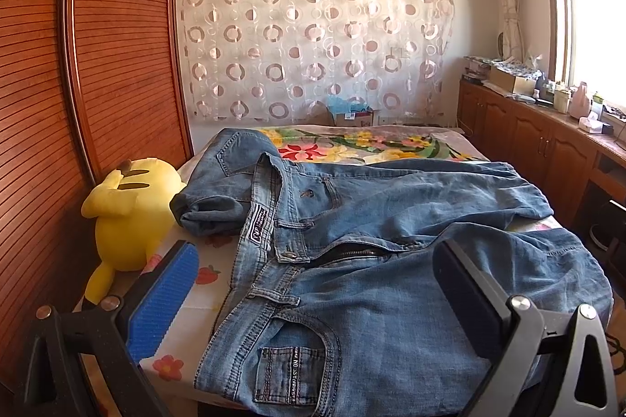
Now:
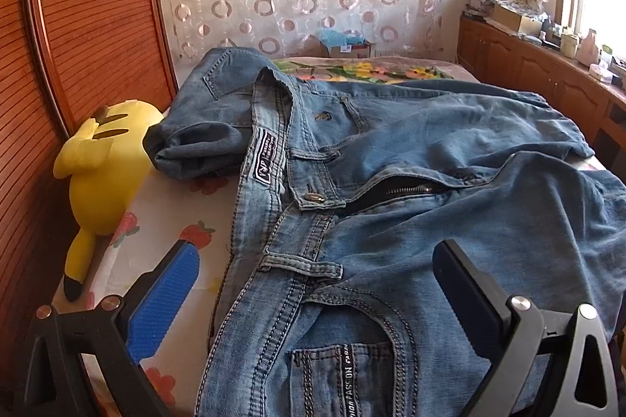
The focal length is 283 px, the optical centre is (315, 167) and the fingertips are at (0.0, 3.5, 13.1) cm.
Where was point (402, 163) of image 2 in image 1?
[357, 233]
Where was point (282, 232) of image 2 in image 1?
[264, 275]
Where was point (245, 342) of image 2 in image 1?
[232, 336]
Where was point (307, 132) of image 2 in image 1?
[292, 207]
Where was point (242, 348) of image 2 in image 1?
[230, 340]
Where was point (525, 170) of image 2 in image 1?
[456, 237]
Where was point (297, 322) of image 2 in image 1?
[267, 329]
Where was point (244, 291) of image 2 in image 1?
[236, 308]
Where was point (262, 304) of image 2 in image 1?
[246, 317]
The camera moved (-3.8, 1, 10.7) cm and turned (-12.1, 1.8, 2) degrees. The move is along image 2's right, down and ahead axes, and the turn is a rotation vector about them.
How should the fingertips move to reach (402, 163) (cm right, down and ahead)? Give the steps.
Same point in image 1: (357, 233)
Lens distortion: small
Without the rotation = (357, 233) rotated by (12.1, -1.8, -2) degrees = (348, 171)
Disparity in x = 348 - 402 = -54 px
Pixels from centre = 348 - 315 = 33 px
Depth = (focal length · move right - pixels from centre · move ahead) / disparity = (283 · (-3.8) - 33 · 10.7) / (-54) = (-1075.4 - 353.1) / (-54) = -1428.5 / (-54) = 26.5 cm
Right of the camera ≈ 8.5 cm
Down from the camera ≈ -0.4 cm
From the fingertips = (right, down, depth) - fingertips = (8.5, -0.4, 26.5) - (0.0, 3.5, 13.1) = (8.5, -3.9, 13.4) cm
Between the fingers? no
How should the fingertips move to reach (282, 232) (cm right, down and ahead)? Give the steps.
Same point in image 1: (264, 275)
Lens distortion: too large to triangulate
Depth ≈ 20.8 cm
Right of the camera = (x - centre x) · depth / focal length = (282 - 315) · 20.8 / 283 = -2.4 cm
Down from the camera = (y - centre y) · depth / focal length = (232 - 167) · 20.8 / 283 = 4.8 cm
From the fingertips = (right, down, depth) - fingertips = (-2.4, 4.8, 20.8) - (0.0, 3.5, 13.1) = (-2.4, 1.3, 7.7) cm
Between the fingers? no
